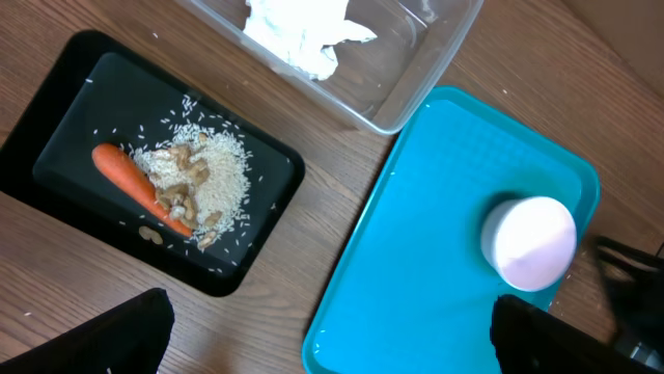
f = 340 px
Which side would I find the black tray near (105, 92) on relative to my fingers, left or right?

Left for the black tray near (105, 92).

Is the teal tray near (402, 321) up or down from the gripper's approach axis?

For pointing at the teal tray near (402, 321), the required vertical shift in the gripper's frame is down.

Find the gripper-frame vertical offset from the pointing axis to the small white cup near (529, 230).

The up/down offset of the small white cup near (529, 230) from the tool axis, in the gripper's own frame, is 16.3 centimeters down.

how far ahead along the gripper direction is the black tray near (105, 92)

Looks like 30.7 centimeters.

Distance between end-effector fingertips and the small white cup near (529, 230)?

That's about 41.6 centimeters.

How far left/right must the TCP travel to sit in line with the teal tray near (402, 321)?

9.1 centimeters to the right to line up with the teal tray near (402, 321).

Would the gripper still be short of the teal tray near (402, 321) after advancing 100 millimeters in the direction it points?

yes

